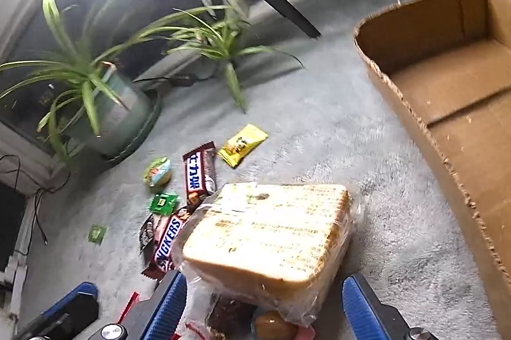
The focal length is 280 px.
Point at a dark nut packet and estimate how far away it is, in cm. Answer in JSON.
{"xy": [227, 318], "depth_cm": 19.1}
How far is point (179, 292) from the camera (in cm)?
10.8
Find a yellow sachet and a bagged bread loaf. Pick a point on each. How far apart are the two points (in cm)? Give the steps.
Yellow sachet: at (244, 144), depth: about 27.8 cm
Bagged bread loaf: at (269, 235), depth: about 17.2 cm
Difference in the image plane: about 8.2 cm
Depth difference = 27.8 - 17.2 = 10.6 cm
Distance = sqrt(difference in the image plane^2 + depth difference^2) = sqrt(8.2^2 + 10.6^2) = 13.4 cm
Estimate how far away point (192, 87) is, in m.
0.407
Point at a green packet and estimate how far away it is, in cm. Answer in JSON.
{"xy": [163, 201], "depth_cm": 30.8}
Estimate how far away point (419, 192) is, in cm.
17.9
